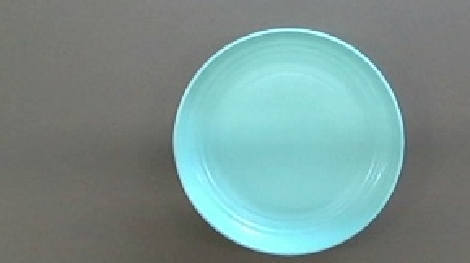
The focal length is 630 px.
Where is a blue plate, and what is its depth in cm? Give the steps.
Position in the image: (290, 125)
Edges: (174, 141), (404, 141)
Apparent size = 404 − 174 = 230 px
Actual size ≈ 19.7 cm
Depth = focal length × actual size / apparent size = 630 × 19.7 / 230 = 54.0 cm
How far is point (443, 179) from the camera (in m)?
0.567
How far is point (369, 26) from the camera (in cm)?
55.4
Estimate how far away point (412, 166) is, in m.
0.566
